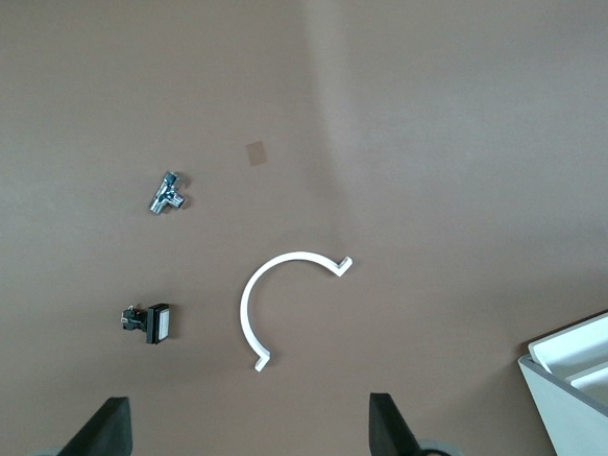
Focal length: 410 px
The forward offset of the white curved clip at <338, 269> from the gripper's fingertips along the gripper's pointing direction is 381 millimeters.
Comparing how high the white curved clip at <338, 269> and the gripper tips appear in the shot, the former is higher.
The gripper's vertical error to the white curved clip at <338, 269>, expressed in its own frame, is 4 millimeters up.
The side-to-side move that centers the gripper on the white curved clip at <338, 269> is 91 millimeters right.
